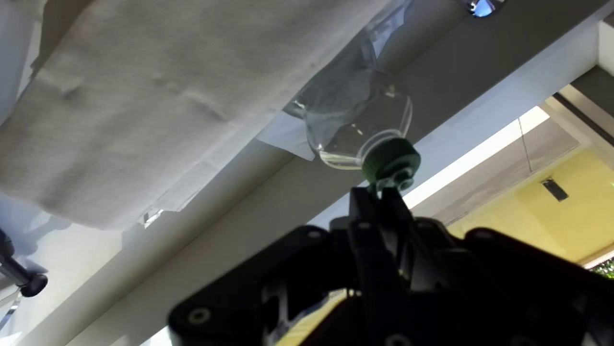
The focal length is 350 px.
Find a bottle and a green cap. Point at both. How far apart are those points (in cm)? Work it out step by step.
Bottle: pixel (352, 106), depth ~ 20.4 cm
Green cap: pixel (391, 164), depth ~ 17.8 cm
Difference in the image plane ~ 3.8 cm
Depth difference = 20.4 - 17.8 = 2.6 cm
Total distance = sqrt(difference in the image plane**2 + depth difference**2) = sqrt(3.8**2 + 2.6**2) = 4.6 cm
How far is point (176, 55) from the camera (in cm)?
14.8
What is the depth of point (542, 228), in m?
3.012
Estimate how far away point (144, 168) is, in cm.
18.3
